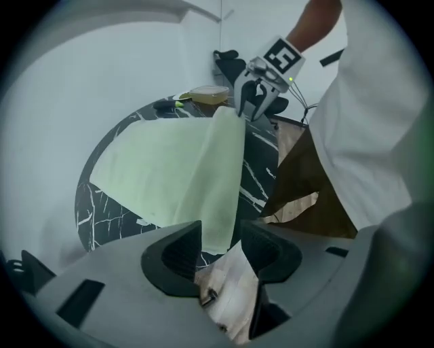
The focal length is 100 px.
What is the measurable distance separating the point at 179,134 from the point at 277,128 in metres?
1.523

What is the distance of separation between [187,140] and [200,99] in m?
0.259

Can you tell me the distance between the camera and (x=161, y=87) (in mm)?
603

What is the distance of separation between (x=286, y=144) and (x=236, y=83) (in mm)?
1294

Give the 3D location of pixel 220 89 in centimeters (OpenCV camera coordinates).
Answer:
(0.6, -34.7, 35.4)

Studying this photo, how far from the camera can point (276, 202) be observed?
0.428 metres

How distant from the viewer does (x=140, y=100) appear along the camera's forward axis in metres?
0.511

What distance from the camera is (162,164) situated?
0.211 meters

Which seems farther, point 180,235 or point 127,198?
point 127,198

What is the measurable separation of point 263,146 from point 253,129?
0.066 m

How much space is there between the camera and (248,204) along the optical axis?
15.6cm

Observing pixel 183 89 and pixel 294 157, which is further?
pixel 183 89

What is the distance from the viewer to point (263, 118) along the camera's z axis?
291mm

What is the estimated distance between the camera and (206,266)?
0.111m

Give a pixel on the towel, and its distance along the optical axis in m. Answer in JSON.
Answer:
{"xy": [170, 170], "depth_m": 0.200}

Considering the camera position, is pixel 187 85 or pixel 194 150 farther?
pixel 187 85

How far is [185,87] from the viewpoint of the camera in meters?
0.786

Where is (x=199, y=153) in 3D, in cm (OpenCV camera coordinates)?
(-4.4, -4.3, 21.9)
